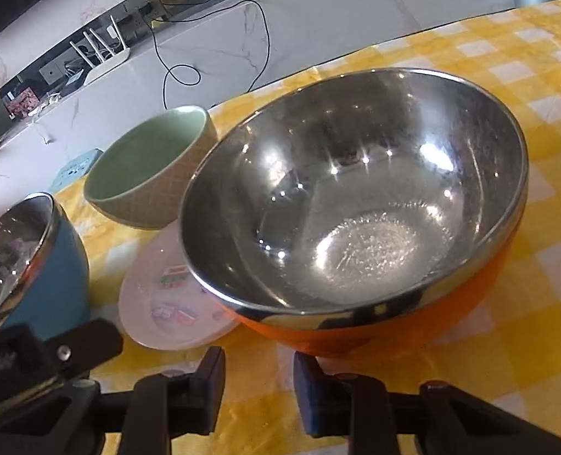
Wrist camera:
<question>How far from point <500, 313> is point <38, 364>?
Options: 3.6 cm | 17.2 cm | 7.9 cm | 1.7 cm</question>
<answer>17.2 cm</answer>
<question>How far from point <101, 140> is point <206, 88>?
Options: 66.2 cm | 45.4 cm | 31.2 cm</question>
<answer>45.4 cm</answer>
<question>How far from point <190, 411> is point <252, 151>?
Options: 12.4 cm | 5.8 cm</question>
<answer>12.4 cm</answer>
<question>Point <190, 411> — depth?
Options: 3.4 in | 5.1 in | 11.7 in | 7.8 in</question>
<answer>3.4 in</answer>
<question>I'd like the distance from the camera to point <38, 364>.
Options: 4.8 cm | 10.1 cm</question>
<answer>10.1 cm</answer>
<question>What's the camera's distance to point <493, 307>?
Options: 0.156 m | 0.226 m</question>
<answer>0.156 m</answer>
